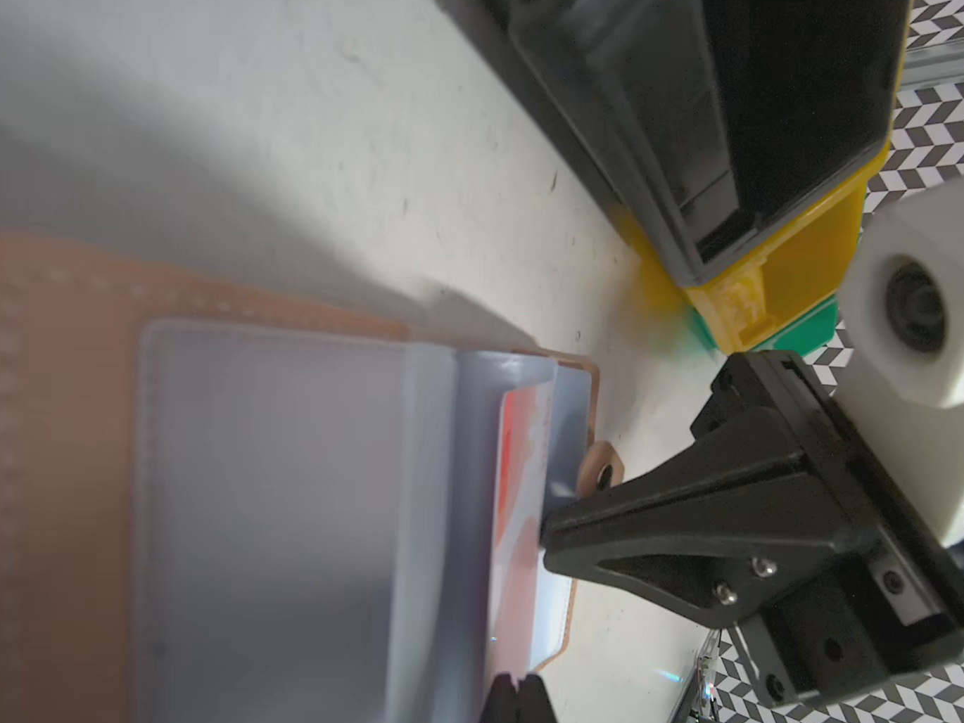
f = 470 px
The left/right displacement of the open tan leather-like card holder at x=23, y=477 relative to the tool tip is 0.048 m to the left.
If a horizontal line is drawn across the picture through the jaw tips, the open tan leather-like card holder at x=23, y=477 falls above it.
